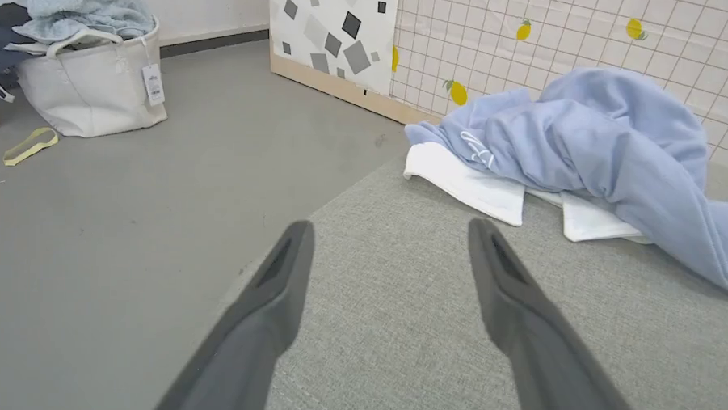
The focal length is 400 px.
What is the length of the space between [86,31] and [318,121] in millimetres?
608

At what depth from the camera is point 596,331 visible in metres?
0.221

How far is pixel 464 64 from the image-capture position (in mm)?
1030

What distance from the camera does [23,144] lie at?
3.344ft

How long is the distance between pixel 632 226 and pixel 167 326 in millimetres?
638

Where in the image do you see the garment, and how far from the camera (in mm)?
(609,154), 263 mm

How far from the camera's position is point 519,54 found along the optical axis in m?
0.937

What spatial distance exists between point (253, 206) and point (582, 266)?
73.9cm

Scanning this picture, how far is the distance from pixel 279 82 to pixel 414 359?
1391 mm

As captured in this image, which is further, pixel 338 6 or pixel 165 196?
pixel 338 6

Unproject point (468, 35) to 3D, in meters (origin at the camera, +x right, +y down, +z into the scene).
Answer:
(0.260, -0.427, 0.993)

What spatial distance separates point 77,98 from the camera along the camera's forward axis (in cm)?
98.7

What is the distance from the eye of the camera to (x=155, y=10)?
144.7cm

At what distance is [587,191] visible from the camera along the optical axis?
309 mm

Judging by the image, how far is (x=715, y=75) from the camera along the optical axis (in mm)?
732

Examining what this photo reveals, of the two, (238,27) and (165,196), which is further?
(238,27)

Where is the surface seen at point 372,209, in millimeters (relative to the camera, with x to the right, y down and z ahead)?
(6, 3, 313)

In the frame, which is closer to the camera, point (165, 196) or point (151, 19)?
point (165, 196)
